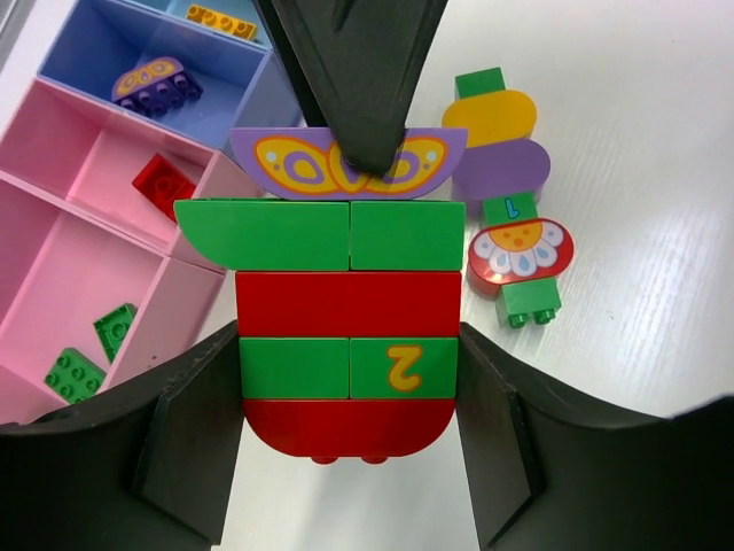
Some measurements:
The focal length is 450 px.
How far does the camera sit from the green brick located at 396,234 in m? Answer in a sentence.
The range from the camera to the green brick located at 396,234 is 0.123 m.
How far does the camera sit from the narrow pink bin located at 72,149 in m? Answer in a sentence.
The range from the camera to the narrow pink bin located at 72,149 is 0.370 m.
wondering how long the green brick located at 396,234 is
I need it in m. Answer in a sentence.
Physically, the green brick located at 396,234 is about 0.031 m in length.
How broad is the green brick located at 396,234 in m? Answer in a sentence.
The green brick located at 396,234 has a width of 0.019 m.
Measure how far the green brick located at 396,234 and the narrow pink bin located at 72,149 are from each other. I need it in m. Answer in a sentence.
Measured in 3D, the distance from the green brick located at 396,234 to the narrow pink bin located at 72,149 is 0.367 m.
